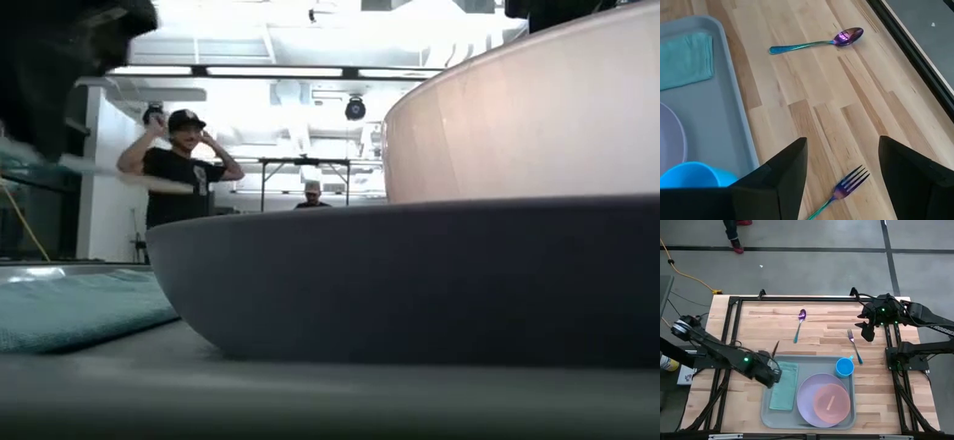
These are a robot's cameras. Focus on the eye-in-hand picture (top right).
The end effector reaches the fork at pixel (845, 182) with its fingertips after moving 0.02 m to the right, 0.17 m down and 0.17 m forward.
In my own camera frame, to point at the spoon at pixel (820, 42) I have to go up.
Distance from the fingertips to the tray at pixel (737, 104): 0.31 m.
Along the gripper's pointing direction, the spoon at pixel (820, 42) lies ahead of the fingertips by 0.37 m.
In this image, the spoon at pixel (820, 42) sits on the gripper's left.
